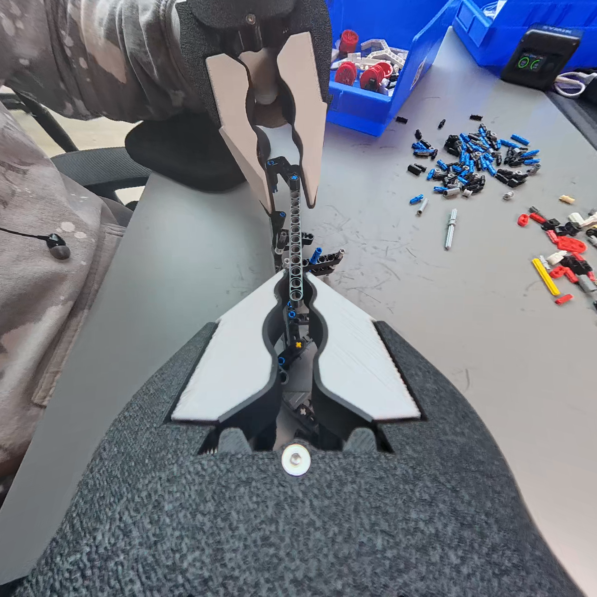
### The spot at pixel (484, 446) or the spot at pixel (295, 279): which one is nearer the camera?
the spot at pixel (484, 446)

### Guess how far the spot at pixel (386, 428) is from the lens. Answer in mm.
around 62 mm

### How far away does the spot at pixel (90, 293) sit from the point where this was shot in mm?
around 230 mm

